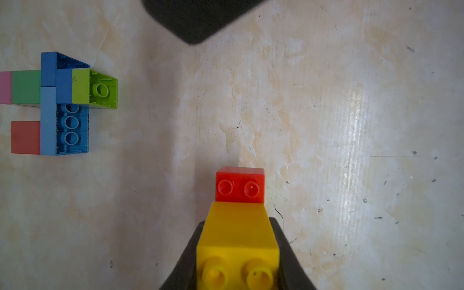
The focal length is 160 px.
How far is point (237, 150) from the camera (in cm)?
15.8
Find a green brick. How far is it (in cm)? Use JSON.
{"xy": [94, 86], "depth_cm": 15.4}
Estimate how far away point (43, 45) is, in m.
0.19
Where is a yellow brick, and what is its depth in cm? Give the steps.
Position in the image: (237, 248)
Edges: (197, 245), (277, 245)
Size in the image = 277 - 197 = 80 px
True size: about 3.2 cm
Distance = focal length * true size / size in the image = 160 * 3.2 / 80 = 6.4 cm
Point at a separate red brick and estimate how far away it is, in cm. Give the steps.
Position in the image: (240, 183)
Edges: (215, 183), (264, 185)
Size in the image = sqrt((264 - 215)^2 + (185 - 183)^2) = 49 px
True size: about 3.0 cm
Distance = focal length * true size / size in the image = 160 * 3.0 / 49 = 9.8 cm
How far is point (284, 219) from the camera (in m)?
0.15
